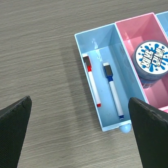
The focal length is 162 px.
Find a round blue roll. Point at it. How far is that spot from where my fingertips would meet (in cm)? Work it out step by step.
Where the fingertips would meet: pixel (81, 101), depth ≈ 14.9 cm
Round blue roll: pixel (154, 59), depth ≈ 25.4 cm
Forward = object depth − fingertip depth = 25.4 − 14.9 = 10.5 cm
Right of the fingertips ≈ 11.2 cm
Down from the fingertips ≈ -5.3 cm
Total distance = √(forward² + right² + down²) = √(10.5² + 11.2² + (-5.3)²) = 16.2 cm
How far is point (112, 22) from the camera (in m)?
0.370
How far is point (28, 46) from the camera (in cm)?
35.5
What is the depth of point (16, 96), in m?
0.317
